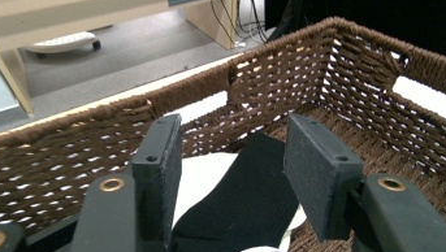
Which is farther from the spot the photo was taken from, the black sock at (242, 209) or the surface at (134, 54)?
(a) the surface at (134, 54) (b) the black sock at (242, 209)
(a) the surface at (134, 54)
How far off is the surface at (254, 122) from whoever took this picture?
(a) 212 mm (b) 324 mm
(b) 324 mm
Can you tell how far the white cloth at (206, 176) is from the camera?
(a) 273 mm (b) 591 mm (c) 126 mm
(a) 273 mm
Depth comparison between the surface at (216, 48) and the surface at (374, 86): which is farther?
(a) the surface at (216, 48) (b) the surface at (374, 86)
(a) the surface at (216, 48)
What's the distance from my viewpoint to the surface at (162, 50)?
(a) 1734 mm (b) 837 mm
(a) 1734 mm
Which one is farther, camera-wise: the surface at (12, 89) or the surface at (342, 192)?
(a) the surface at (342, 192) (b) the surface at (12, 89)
(b) the surface at (12, 89)
